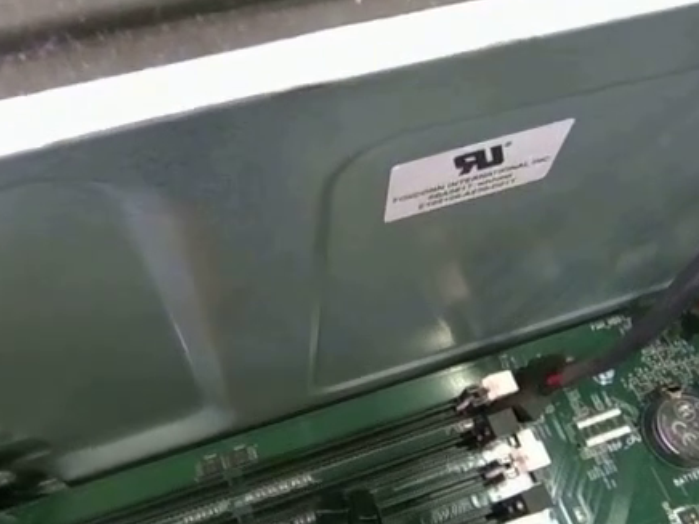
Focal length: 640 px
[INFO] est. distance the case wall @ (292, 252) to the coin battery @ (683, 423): 147 millimetres
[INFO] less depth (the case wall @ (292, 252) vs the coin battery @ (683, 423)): the case wall
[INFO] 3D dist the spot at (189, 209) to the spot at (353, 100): 27 millimetres
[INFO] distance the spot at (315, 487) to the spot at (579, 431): 81 millimetres
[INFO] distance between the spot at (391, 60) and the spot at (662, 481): 179 millimetres
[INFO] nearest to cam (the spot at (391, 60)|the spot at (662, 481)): the spot at (391, 60)
